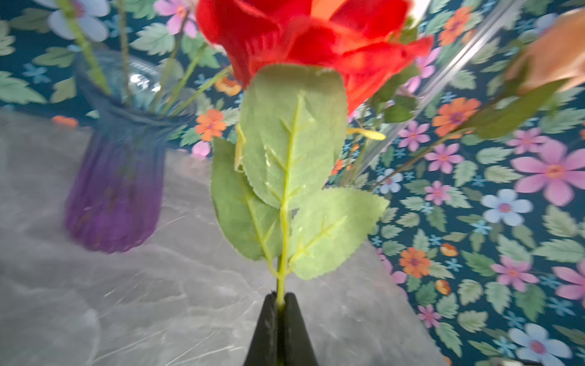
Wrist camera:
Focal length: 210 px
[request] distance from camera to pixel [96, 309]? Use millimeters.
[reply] 233 mm
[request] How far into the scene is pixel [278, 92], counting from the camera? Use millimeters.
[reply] 75 mm
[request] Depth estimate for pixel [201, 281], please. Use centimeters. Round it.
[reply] 33 cm
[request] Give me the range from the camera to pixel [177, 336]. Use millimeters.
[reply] 262 mm
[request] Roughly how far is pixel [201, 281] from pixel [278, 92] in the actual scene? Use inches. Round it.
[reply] 13 in
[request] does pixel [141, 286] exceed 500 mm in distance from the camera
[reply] No
